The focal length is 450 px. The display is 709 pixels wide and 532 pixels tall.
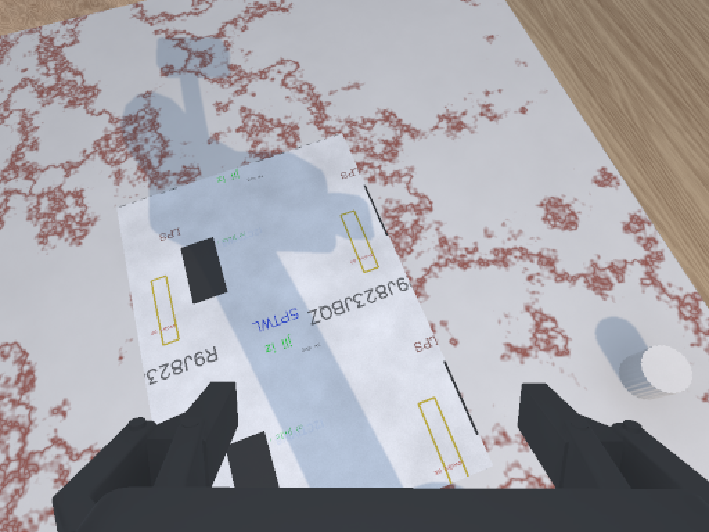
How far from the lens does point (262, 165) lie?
1.310 ft

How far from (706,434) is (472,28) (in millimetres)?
404

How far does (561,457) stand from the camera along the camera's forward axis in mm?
125

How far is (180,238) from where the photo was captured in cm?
37.3

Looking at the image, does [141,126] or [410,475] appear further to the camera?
[141,126]

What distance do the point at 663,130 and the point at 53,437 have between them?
5.544 feet

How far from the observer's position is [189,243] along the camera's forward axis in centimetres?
37.1

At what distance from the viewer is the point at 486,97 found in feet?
1.366

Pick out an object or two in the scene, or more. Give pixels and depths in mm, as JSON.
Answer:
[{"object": "cap", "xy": [655, 373], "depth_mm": 281}]

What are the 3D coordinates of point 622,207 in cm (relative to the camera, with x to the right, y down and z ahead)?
(21.8, -4.8, 36.2)

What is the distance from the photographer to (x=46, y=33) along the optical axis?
48.8cm

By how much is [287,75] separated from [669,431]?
432mm

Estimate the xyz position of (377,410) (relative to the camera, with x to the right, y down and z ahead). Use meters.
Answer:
(0.016, 0.100, 0.309)

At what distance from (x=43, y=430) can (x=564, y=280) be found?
1.300 ft

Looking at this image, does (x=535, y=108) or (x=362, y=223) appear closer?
(x=362, y=223)

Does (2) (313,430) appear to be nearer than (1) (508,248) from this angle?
Yes

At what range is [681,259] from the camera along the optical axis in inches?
47.96

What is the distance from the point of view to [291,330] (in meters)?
0.336
